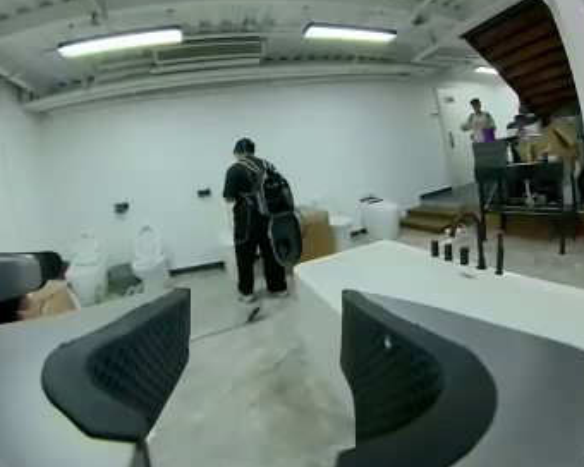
* **bathtub position in the image:** (469,289)
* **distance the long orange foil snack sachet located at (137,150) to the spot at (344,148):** Not in frame
* **est. distance the spot at (215,327) to the spot at (438,7):** 4.23m
* **distance from the spot at (189,103) to the spot at (464,95):** 5.59m
